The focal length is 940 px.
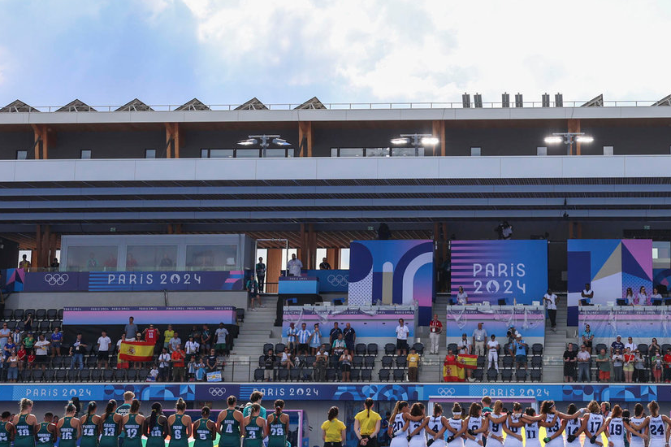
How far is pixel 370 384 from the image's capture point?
29.9 m

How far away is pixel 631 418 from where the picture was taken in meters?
18.4

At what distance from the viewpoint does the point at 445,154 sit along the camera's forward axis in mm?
41289

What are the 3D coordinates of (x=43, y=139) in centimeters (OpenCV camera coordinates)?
(-1311, -377, 4208)

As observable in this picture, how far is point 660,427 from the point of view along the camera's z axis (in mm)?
18274

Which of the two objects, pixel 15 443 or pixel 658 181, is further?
pixel 658 181

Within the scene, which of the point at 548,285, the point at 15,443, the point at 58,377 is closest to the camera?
the point at 15,443

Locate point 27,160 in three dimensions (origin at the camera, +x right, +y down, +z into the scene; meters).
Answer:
(-12.11, -2.47, 36.82)

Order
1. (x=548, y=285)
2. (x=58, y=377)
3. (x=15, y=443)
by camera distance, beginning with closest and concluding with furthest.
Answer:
1. (x=15, y=443)
2. (x=58, y=377)
3. (x=548, y=285)

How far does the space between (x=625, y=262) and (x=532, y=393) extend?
8.51 m

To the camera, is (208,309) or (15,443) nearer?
(15,443)

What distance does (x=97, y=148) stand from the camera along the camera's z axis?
43.2 meters

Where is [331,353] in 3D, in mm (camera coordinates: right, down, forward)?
(-153, 4424, 32029)

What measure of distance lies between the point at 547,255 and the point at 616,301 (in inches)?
119

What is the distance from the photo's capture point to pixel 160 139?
43.2 meters

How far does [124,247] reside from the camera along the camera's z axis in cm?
3840

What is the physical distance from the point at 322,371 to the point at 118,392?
6.77m

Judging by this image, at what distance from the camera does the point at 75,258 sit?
126 feet

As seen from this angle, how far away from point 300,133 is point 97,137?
9.96m

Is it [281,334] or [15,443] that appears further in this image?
[281,334]

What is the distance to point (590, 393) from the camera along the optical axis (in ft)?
96.0

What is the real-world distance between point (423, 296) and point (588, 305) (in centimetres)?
607

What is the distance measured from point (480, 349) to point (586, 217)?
404 inches
